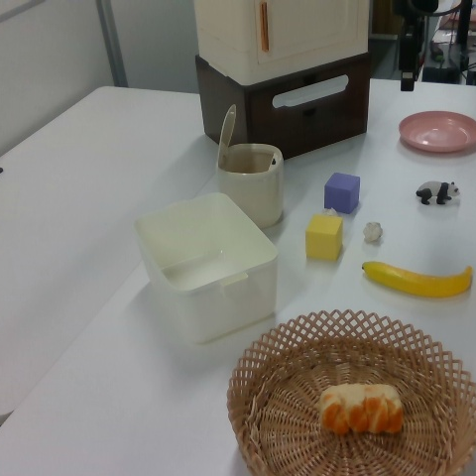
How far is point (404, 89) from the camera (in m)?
1.01
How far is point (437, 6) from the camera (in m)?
0.95
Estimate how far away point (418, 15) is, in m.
0.94
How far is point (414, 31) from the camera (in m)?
0.95
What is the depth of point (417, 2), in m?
0.93
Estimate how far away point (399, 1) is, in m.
0.94
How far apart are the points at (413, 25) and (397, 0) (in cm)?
4.5
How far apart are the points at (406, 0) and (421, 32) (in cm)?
6.2
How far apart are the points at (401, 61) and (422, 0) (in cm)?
9.4
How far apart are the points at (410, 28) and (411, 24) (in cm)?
0.7
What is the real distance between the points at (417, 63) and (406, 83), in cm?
8.0
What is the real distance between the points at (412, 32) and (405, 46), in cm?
2.5
